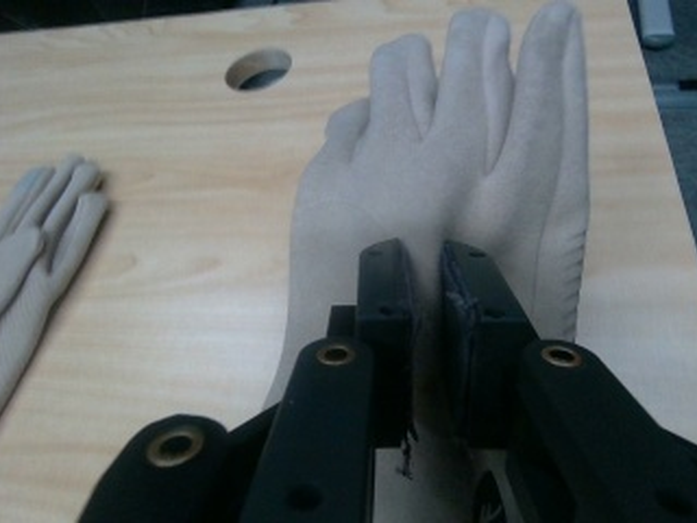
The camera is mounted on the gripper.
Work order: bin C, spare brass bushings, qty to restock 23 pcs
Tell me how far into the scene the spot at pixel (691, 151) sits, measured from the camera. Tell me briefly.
Looks like 92.0cm.

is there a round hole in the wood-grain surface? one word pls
Yes

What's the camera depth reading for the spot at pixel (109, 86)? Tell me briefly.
37.6cm, roughly.

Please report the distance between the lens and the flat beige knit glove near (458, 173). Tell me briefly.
Roughly 12.0cm from the viewpoint.

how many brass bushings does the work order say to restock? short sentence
The work order says to restock 23 pcs.

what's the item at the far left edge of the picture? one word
Glove

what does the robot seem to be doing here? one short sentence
It seems to be picking up a glove with its gripper.

